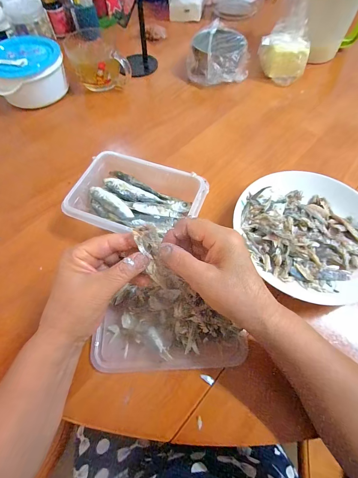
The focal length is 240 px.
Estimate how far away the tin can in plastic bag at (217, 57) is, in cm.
55.2
